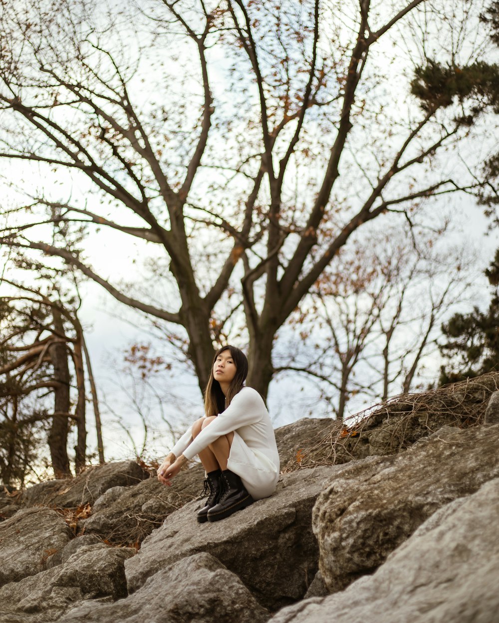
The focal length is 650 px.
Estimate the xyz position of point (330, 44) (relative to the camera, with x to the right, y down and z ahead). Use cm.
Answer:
(126, -419, 1024)

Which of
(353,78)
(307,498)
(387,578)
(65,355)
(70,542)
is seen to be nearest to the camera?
(387,578)

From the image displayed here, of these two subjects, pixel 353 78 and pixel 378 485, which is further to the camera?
pixel 353 78

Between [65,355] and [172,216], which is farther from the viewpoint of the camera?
[65,355]

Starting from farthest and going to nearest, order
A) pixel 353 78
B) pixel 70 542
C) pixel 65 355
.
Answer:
pixel 65 355 > pixel 353 78 > pixel 70 542

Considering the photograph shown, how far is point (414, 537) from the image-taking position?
2930 millimetres

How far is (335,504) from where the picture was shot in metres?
3.86

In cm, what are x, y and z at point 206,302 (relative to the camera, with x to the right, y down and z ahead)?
(-75, -16, 1146)

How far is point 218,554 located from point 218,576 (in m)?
0.80

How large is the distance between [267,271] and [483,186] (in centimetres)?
407

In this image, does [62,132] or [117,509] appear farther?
[62,132]

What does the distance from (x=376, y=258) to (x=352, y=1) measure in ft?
32.4

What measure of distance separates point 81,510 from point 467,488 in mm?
6075

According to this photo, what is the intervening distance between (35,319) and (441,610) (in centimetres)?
1367

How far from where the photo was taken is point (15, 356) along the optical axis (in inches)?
574

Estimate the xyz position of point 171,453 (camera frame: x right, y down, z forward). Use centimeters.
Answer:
(-65, 119, 549)

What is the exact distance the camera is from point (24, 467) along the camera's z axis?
12492 millimetres

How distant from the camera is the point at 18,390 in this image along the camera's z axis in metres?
13.2

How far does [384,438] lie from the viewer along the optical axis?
5.98m

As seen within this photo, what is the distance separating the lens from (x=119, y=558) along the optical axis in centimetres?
497

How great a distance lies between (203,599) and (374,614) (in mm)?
1472

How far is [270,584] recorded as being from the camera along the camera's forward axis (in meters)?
4.53

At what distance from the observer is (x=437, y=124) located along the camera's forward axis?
11.5m
